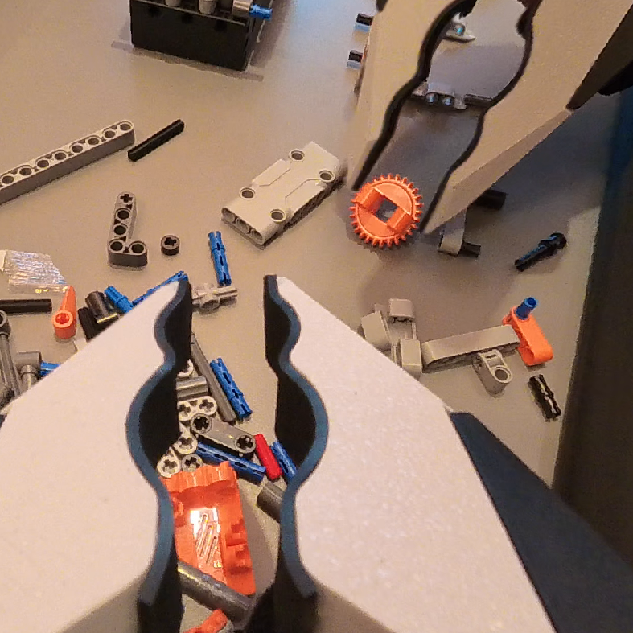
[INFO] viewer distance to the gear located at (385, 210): 11 inches
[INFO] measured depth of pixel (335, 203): 11 inches
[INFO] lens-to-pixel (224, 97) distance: 12 inches
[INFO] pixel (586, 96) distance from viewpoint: 9 inches
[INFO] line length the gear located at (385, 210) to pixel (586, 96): 3 inches
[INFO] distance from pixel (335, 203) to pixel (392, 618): 9 inches
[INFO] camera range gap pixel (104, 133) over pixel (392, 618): 8 inches
